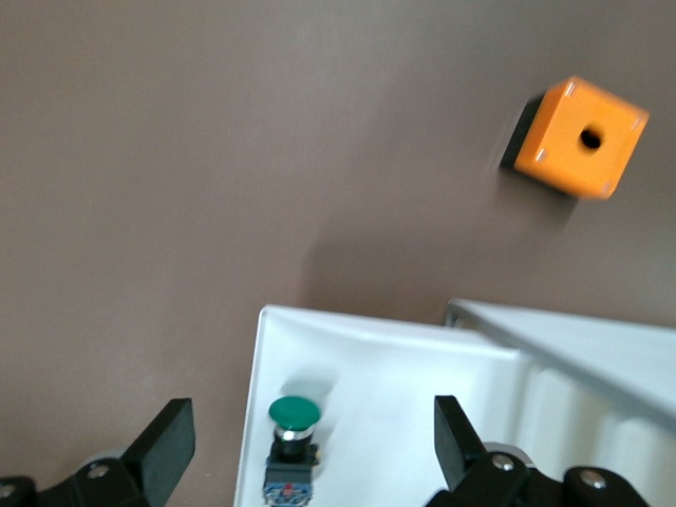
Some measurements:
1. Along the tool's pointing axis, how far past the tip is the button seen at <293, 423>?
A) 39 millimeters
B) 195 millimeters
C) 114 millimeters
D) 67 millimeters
C) 114 millimeters
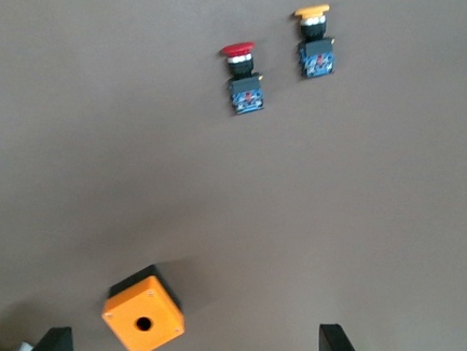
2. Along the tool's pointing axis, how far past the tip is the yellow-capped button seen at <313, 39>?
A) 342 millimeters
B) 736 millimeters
A) 342 millimeters
